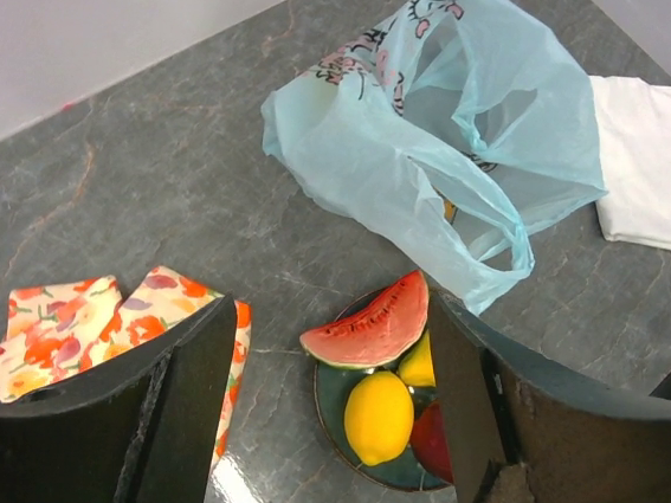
- From this vantage point, how far off is the white cloth @ column 660, row 163? Answer in mm. Leave out the unit.
= 626
- From this vantage point, how far off is the orange-floral cloth @ column 94, row 328? Answer in mm. Leave out the unit.
= 460
- From this vantage point, how far off is the dark plate @ column 331, row 400? Answer in mm. Leave out the unit.
= 480
- From this vantage point, how far off is the spot at pixel column 652, row 217? Answer in mm. Leave out the unit.
= 604
- From this vantage point, how far off is the watermelon slice @ column 371, row 323? Answer in mm. Leave out the unit.
= 484
- From this vantage point, how far off is the spot at pixel column 133, row 204? Answer in mm. Leave out the unit.
= 542
- Note to self: check how much farther the spot at pixel column 131, row 162 is from the camera than the spot at pixel column 511, row 107. Answer in mm. Leave out the unit.
= 76
